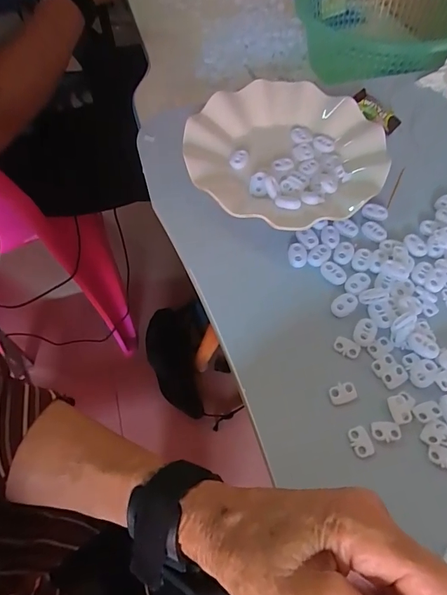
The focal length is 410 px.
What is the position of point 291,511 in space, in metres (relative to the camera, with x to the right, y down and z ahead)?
(0.031, 0.098, 0.186)

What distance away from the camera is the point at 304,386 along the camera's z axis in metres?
0.282

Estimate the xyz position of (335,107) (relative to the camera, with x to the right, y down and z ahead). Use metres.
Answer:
(0.110, -0.187, 0.392)

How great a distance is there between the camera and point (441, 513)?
0.753 feet

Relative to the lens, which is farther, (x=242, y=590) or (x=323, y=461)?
(x=323, y=461)

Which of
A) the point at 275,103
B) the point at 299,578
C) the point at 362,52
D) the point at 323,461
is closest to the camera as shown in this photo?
the point at 299,578

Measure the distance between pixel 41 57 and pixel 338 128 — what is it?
1.633ft

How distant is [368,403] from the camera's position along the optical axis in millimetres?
264

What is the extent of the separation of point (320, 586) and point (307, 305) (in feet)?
0.599

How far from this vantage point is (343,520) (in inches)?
6.86

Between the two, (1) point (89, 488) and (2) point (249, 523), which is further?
(1) point (89, 488)

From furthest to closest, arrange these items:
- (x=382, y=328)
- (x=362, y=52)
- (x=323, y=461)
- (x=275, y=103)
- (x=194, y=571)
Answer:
(x=362, y=52) → (x=275, y=103) → (x=382, y=328) → (x=323, y=461) → (x=194, y=571)

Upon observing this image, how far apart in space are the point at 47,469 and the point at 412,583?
0.200 m

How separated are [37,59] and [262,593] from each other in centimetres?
71.8

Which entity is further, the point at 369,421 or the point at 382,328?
the point at 382,328

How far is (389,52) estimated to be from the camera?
454 mm

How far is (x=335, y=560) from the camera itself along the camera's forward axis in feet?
0.572

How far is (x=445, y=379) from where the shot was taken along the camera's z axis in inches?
10.46

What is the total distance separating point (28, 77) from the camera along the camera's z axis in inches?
25.55

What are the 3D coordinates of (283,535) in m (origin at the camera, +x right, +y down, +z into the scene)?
(0.026, 0.104, 0.178)

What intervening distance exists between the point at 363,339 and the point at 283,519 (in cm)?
14.3

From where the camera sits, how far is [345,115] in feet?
1.262

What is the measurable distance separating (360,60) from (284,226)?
0.975 ft
